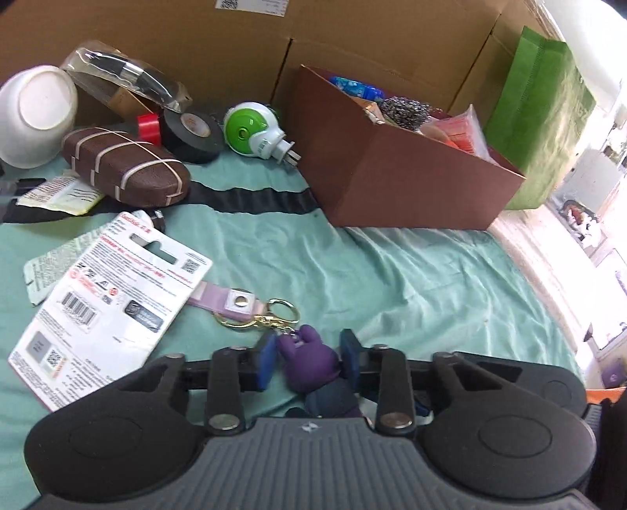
* **distance camera to the surface at x=437, y=399:** 74mm.
* **3D distance between the mint-green cloth at x=412, y=283 and the surface at x=368, y=295:** 50mm.
* **purple soft-rubber rabbit figure keychain position in the image:** x=312, y=363
* **the surface at x=276, y=38 depth from viewpoint:** 262mm.
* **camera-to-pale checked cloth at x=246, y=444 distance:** Not in this picture.
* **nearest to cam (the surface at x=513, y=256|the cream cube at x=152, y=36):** Not visible.
* **pixel of the white printed packaging card:** x=106, y=302
* **camera-to-brown cardboard box at x=404, y=184 distance:** 244mm.
